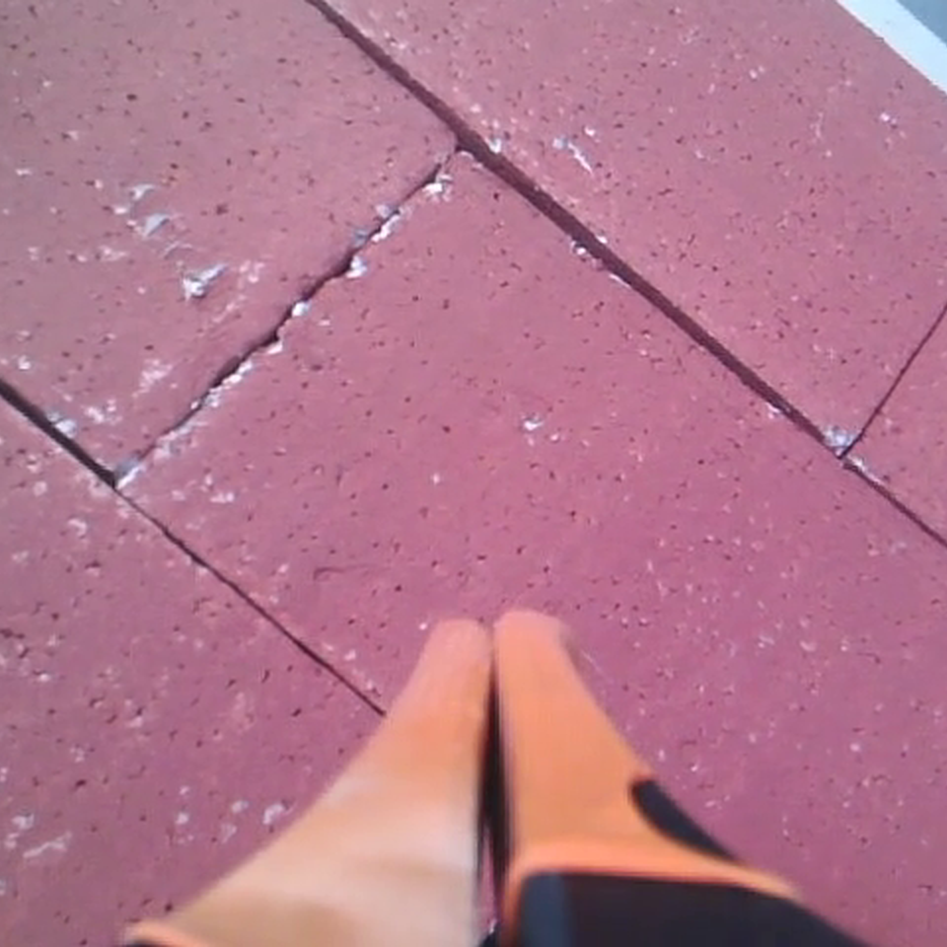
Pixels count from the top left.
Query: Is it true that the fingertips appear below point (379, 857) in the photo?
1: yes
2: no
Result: 2
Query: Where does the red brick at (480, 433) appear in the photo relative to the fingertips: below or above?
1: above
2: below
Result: 1
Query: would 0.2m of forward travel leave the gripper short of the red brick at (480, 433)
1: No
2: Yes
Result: 1
